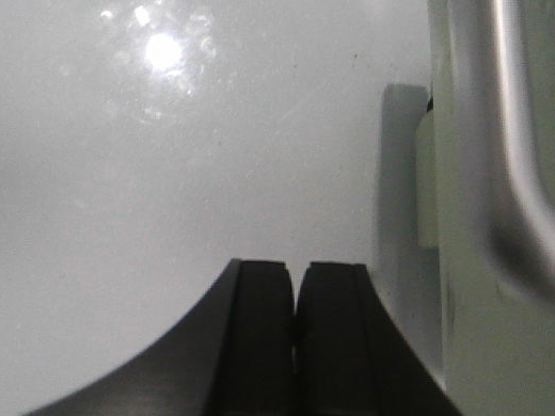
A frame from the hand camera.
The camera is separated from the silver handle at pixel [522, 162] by 12.5 cm.
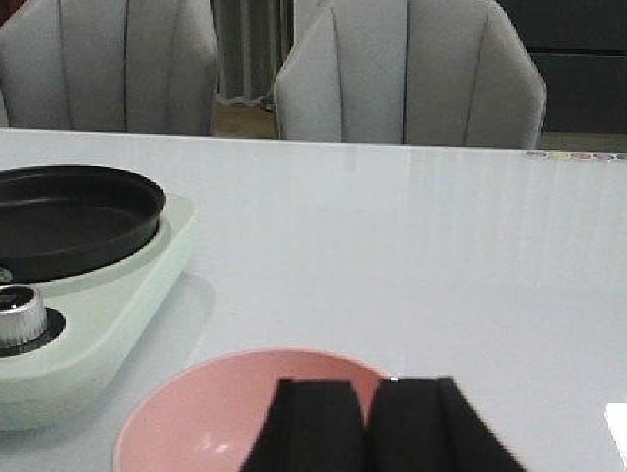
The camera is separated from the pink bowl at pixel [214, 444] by 34.5 cm.
